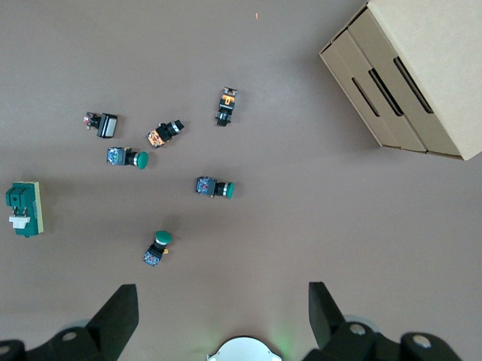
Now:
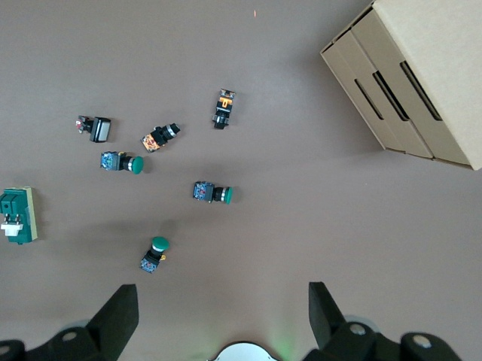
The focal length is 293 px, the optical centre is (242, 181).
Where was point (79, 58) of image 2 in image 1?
[88, 57]
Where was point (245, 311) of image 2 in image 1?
[246, 306]
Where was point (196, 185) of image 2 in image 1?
[199, 180]
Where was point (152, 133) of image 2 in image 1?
[157, 129]
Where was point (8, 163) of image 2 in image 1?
[17, 158]
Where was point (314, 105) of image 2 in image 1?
[313, 104]
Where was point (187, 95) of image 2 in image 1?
[191, 93]
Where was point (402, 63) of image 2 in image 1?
[395, 59]
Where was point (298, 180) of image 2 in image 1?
[298, 176]
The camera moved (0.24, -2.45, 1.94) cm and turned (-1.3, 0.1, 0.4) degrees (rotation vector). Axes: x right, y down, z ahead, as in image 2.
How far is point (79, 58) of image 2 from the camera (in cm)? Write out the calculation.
Same point in image 1: (88, 57)
Lens distortion: small
Without the rotation = (88, 57) rotated by (1.3, -0.1, -0.4) degrees = (85, 50)
Shift in y = 50 − 58 = -8 px, too small to triangulate
Depth ≈ 57.9 cm
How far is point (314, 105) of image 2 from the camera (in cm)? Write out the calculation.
Same point in image 1: (313, 104)
Lens distortion: small
Without the rotation = (313, 104) rotated by (1.3, -0.1, -0.4) degrees = (312, 96)
Shift in y = 96 − 105 = -9 px, too small to triangulate
Depth ≈ 59.3 cm
